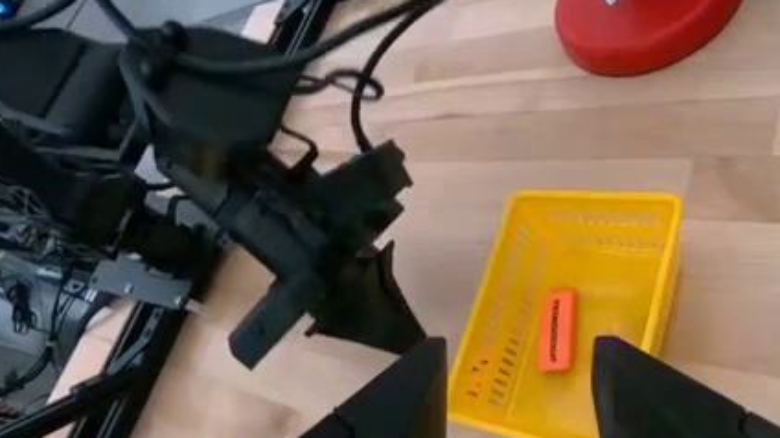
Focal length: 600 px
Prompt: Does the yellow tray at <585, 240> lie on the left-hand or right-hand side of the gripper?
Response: right

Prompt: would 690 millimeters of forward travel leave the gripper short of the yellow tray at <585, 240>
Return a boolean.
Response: false

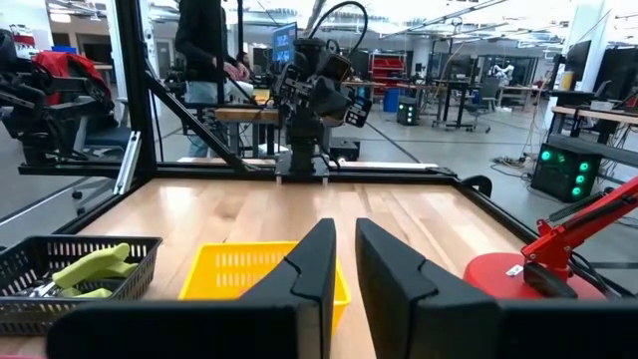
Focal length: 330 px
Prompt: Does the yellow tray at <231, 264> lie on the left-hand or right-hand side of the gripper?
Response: left

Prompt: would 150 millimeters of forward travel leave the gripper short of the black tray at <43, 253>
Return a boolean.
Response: true

